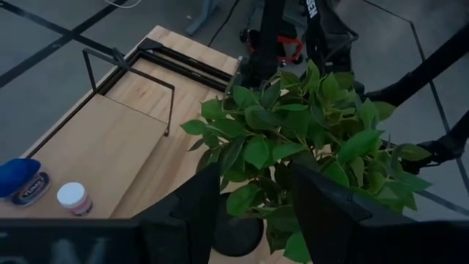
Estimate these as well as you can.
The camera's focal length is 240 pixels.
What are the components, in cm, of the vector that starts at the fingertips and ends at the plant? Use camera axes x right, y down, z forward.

(5.6, -3.1, 12.2)

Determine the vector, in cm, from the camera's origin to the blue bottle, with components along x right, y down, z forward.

(-33.9, 7.7, 37.8)

